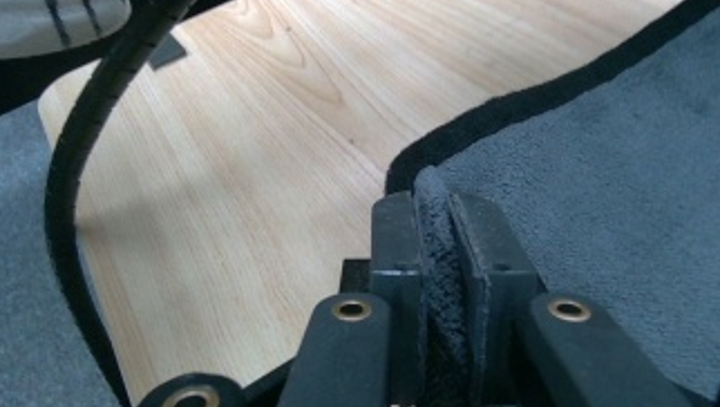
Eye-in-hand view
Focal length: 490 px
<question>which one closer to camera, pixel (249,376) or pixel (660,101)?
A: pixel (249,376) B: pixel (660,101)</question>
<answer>A</answer>
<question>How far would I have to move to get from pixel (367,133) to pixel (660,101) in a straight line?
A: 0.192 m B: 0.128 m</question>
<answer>B</answer>
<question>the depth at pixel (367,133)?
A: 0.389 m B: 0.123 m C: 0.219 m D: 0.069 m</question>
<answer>C</answer>
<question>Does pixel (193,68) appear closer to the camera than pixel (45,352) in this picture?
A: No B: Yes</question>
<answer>B</answer>
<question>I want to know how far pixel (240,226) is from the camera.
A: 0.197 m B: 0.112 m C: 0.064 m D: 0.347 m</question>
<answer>A</answer>
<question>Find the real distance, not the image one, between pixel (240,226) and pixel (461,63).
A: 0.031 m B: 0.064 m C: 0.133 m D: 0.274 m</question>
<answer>C</answer>
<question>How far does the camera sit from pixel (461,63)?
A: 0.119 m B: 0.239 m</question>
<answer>B</answer>
